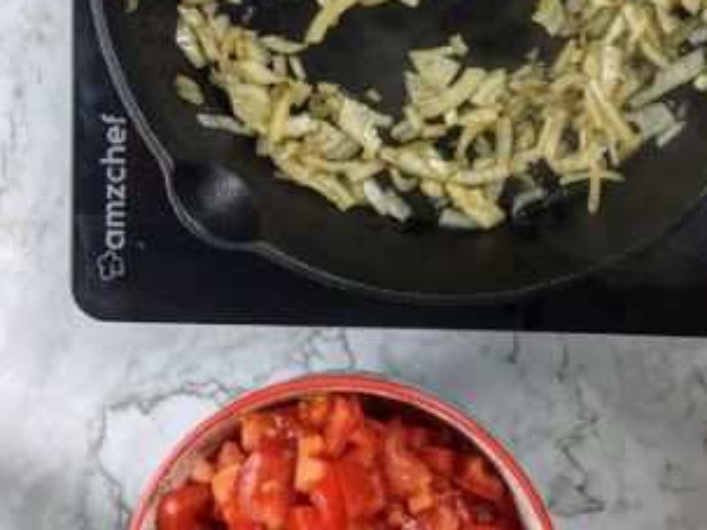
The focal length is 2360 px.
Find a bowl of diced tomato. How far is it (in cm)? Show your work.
Location: (341, 496)
Edges: (145, 496), (537, 496)
Size in pixels = 537 - 145 = 392 px
True size ≈ 13.8 cm
Depth = focal length * true size / size in pixels = 2360 * 13.8 / 392 = 83.1 cm
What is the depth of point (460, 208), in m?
0.851
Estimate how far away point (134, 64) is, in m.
0.829
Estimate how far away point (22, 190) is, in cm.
90.1
